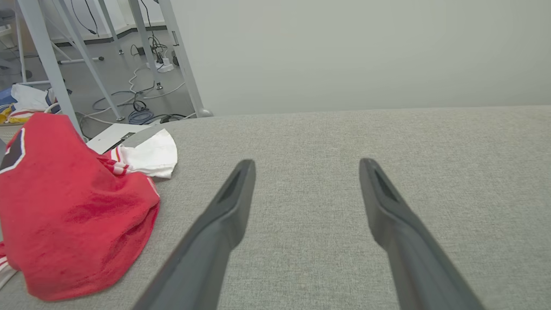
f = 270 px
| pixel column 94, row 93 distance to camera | 1.649 meters |
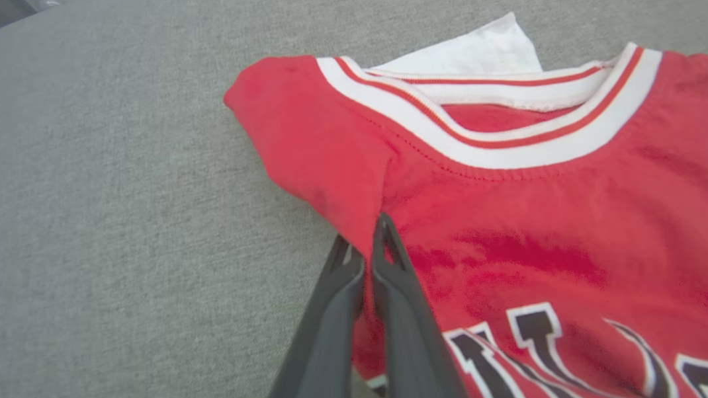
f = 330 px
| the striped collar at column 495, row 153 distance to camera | 0.139 meters |
